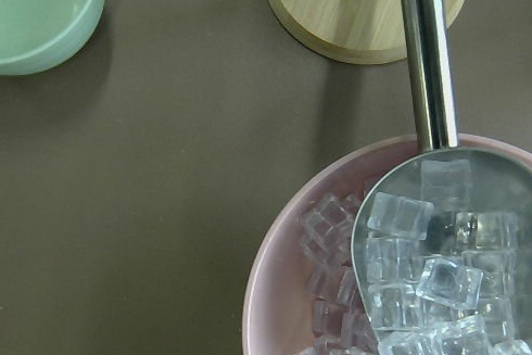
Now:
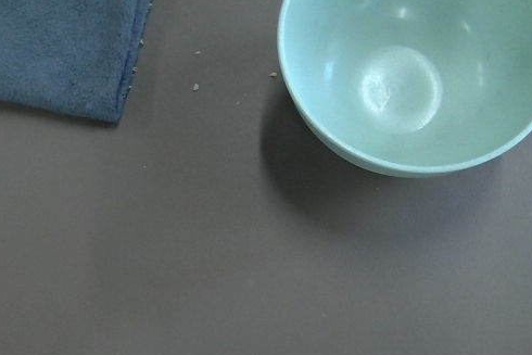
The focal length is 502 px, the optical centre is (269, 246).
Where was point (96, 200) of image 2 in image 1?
out of view
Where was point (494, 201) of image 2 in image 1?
[94, 108]
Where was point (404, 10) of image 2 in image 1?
out of view
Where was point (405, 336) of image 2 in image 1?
[5, 200]
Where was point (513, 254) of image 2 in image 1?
[99, 149]
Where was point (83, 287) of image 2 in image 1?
out of view
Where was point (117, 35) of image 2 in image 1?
out of view
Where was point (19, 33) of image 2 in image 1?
out of view
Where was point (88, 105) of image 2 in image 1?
out of view
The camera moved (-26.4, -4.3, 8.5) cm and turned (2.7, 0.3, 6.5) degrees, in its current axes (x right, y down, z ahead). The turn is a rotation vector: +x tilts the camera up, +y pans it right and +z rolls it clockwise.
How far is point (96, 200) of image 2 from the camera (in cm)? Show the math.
In image 1: out of view, so can't triangulate
Depth ≈ 28.6 cm
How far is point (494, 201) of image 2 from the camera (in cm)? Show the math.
In image 1: (94, 108)
Lens distortion: small
Corrected for the turn = (94, 108) rotated by (-2.7, -0.3, -6.5) degrees = (80, 153)
Parallax in x = 80 − 494 = -414 px
Pixels from centre = 80 − 269 = -189 px
Depth = (focal length × move right − pixels from centre × move ahead) ÷ parallax = (502 × (-26.4) − (-189) × 8.5) ÷ (-414) = (-13252.8 − (-1606.5)) ÷ (-414) = -11646.3 ÷ (-414) = 28.1 cm
